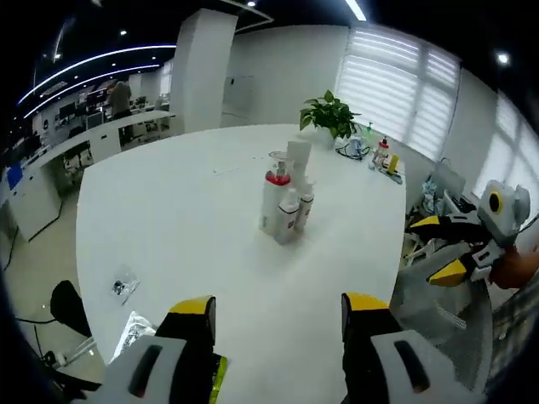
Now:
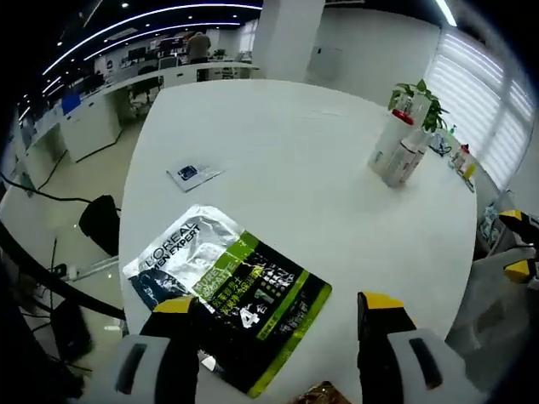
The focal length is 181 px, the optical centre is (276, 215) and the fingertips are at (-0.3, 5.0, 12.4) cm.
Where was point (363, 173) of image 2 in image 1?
[258, 238]
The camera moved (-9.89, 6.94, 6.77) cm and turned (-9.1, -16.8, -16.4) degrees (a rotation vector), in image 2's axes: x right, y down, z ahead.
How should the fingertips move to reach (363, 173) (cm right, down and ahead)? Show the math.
In image 1: (258, 238)
Lens distortion: too large to triangulate
Depth ≈ 28.1 cm
Right of the camera ≈ 15.1 cm
Down from the camera ≈ -7.3 cm
From the fingertips = (right, down, depth) - fingertips = (15.1, -7.3, 28.1) - (-0.3, 5.0, 12.4) = (15.4, -12.3, 15.7) cm
Would closing now pinch that exact spot? no
